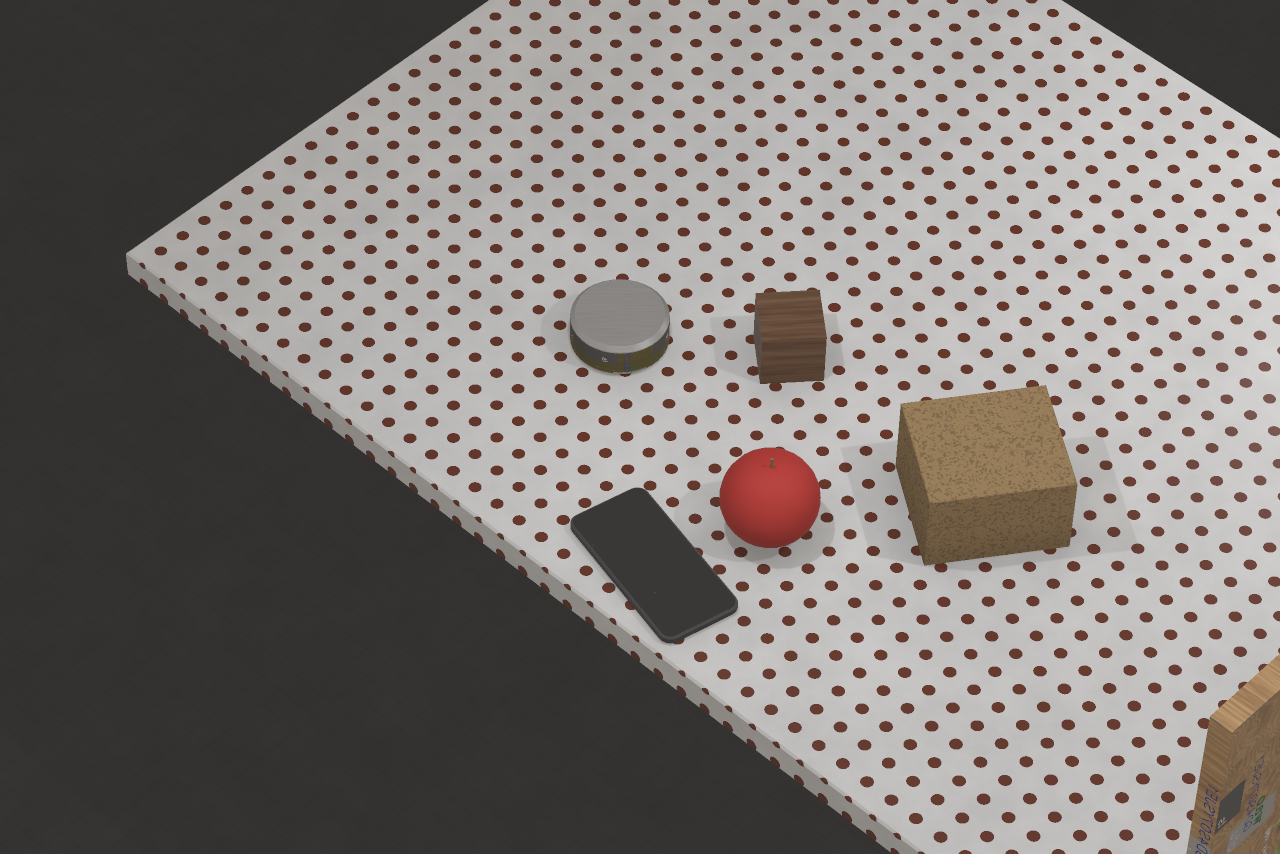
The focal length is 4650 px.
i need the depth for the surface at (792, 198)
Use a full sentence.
Relative to the camera, the surface at (792, 198) sits at a depth of 4.10 m.
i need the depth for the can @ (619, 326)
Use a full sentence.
Relative to the camera, the can @ (619, 326) sits at a depth of 3.94 m.
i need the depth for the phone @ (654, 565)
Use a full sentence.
Relative to the camera, the phone @ (654, 565) sits at a depth of 3.81 m.
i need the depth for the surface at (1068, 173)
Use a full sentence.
Relative to the camera, the surface at (1068, 173) sits at a depth of 4.12 m.
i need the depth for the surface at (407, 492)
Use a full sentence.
Relative to the camera, the surface at (407, 492) sits at a depth of 4.87 m.
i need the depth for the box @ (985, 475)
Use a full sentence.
Relative to the camera, the box @ (985, 475) sits at a depth of 3.78 m.
